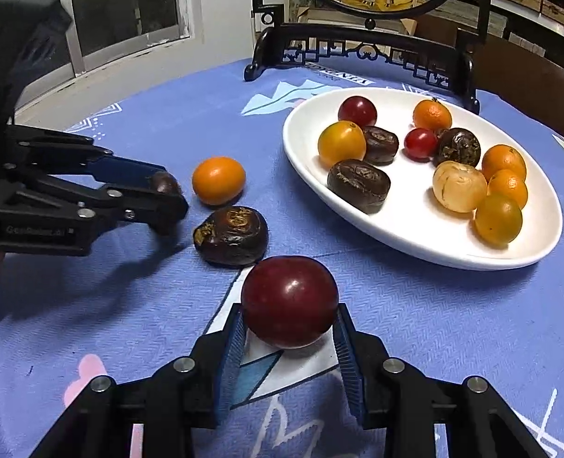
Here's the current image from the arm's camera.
How much distance separates the camera from the point at (x=259, y=0)? Tell me briefly.
The point at (x=259, y=0) lies at roughly 38.7 centimetres from the camera.
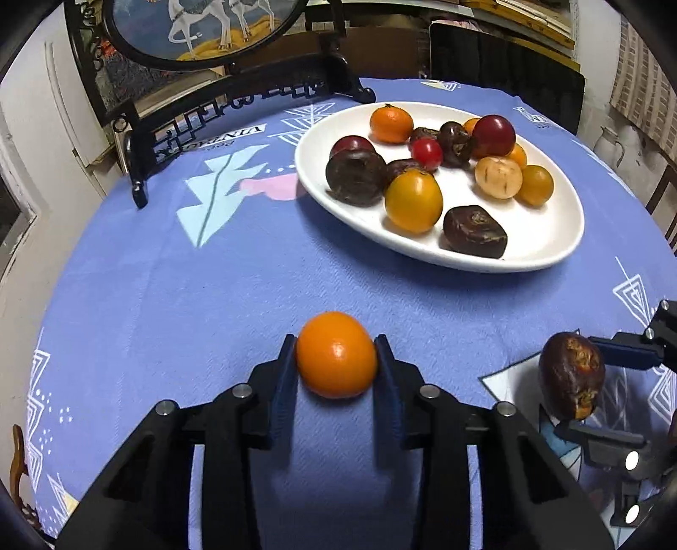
How much distance separates the camera from the point at (x=337, y=55)? Tell me briefly.
The point at (x=337, y=55) lies at roughly 31.6 centimetres from the camera.
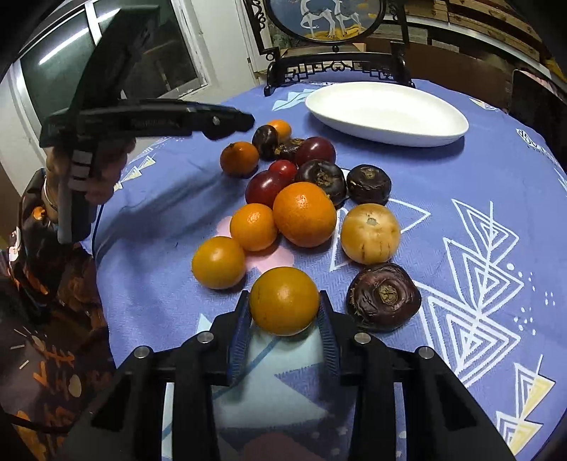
How much distance separates the camera from the point at (x=416, y=238)? Tell me briefly.
The point at (x=416, y=238) lies at roughly 14.6 centimetres from the camera.
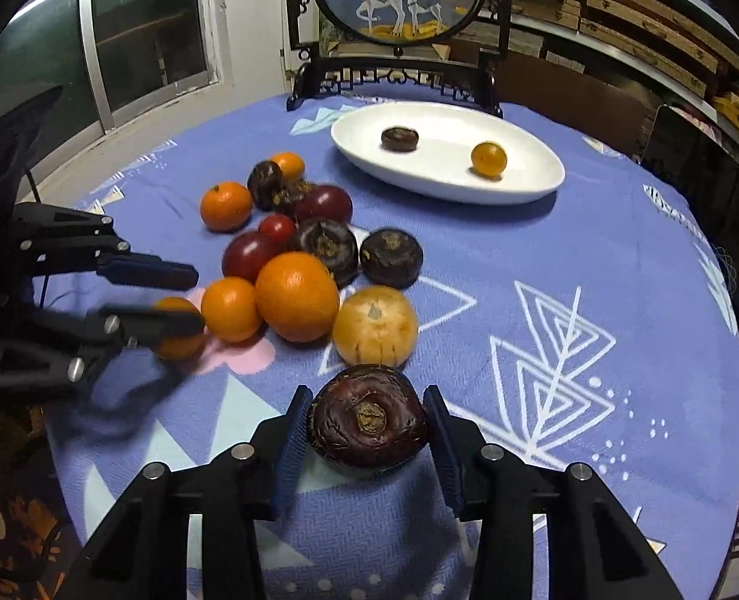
How much distance separates the camera from the point at (x=344, y=491)? Tell me briefly.
The point at (x=344, y=491) lies at roughly 11.5 centimetres from the camera.
